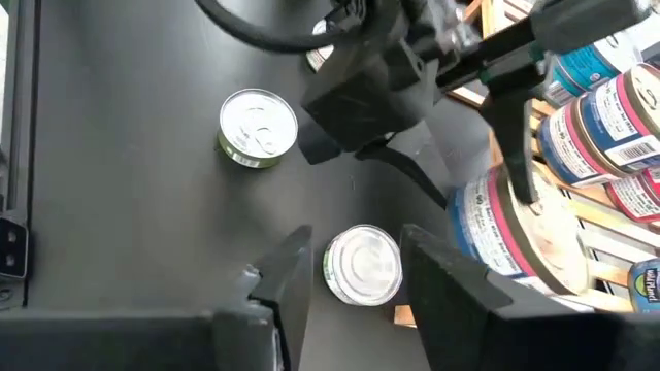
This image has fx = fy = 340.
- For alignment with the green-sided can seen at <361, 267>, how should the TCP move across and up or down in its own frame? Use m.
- Right 0.024m / down 0.150m.
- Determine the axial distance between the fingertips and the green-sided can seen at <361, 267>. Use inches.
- About 8.0in.
